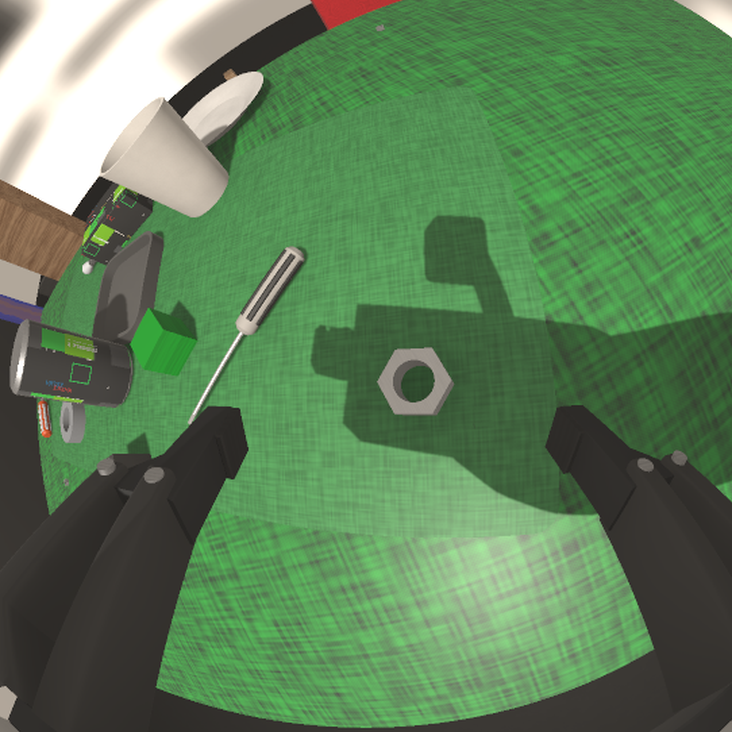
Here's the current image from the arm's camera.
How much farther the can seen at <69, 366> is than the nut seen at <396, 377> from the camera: 3.3 cm.
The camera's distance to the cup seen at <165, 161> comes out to 19.6 cm.
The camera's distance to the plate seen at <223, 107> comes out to 31.5 cm.
